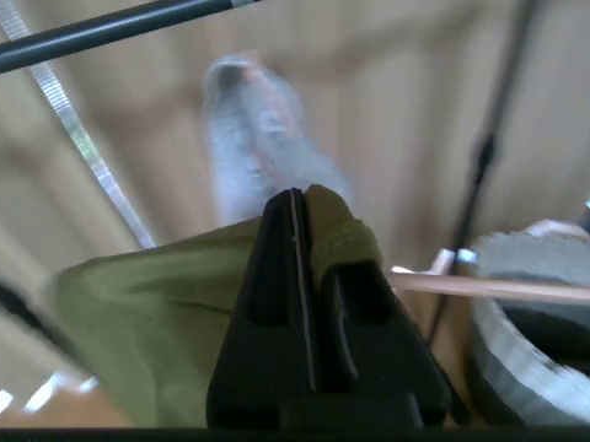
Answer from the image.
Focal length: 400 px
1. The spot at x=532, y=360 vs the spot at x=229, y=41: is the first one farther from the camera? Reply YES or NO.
YES
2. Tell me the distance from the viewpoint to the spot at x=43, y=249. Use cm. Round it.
74 cm
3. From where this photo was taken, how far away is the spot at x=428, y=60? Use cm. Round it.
68 cm
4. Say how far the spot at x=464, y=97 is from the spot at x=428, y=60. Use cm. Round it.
13 cm
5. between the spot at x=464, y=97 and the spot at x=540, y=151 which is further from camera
the spot at x=540, y=151
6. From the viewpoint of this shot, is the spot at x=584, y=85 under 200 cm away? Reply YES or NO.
YES
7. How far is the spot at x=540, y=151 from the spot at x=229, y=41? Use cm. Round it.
77 cm
